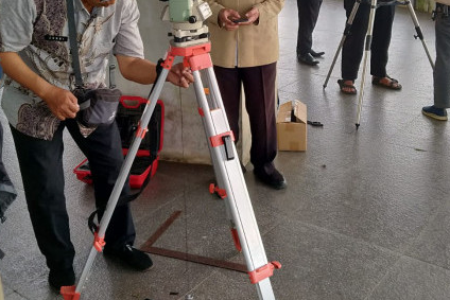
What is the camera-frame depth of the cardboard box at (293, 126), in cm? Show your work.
Edges: (293, 99), (293, 152)
Physical size across the line of sight ~ 39.9 cm
Apparent size = 152 - 99 = 53 px
Focal length ~ 570 px
Depth = focal length * physical size / apparent size = 570 * 39.9 / 53 = 429.1 cm
